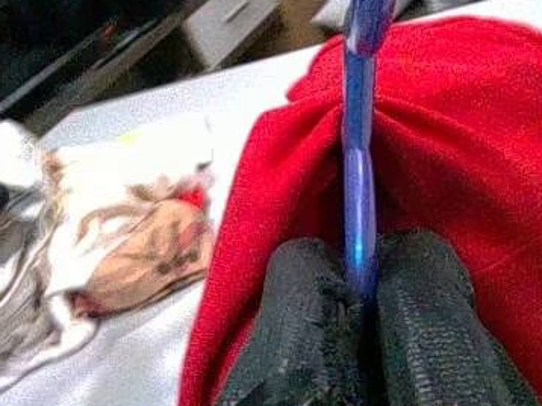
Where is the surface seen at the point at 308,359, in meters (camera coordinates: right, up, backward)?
(0.004, -0.016, -0.063)

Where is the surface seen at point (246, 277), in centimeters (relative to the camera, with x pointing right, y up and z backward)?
(-0.4, -1.3, -11.1)

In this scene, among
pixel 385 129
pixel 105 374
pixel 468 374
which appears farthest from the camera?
pixel 105 374

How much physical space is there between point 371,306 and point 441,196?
0.040m

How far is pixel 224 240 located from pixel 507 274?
5.5 centimetres

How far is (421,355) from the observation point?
0.063m

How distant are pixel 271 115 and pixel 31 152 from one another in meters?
0.436

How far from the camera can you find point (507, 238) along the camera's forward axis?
0.375 ft

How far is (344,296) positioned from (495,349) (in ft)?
0.063

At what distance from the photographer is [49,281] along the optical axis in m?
0.540

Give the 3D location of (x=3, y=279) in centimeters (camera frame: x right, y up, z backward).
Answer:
(-22.4, -6.4, -53.0)

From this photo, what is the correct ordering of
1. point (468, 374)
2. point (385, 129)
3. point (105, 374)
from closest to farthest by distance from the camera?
point (468, 374) < point (385, 129) < point (105, 374)

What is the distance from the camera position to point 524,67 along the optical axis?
132mm

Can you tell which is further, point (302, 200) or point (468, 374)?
point (302, 200)

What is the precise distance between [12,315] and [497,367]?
20.57 inches

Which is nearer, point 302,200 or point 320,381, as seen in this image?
point 320,381

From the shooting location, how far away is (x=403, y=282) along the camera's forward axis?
76 mm

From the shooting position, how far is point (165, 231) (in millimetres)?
551

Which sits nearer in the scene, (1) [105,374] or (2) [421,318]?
(2) [421,318]

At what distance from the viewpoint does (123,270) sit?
530 millimetres

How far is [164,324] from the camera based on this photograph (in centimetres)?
49.5

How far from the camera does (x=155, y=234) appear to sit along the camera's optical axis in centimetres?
54.9
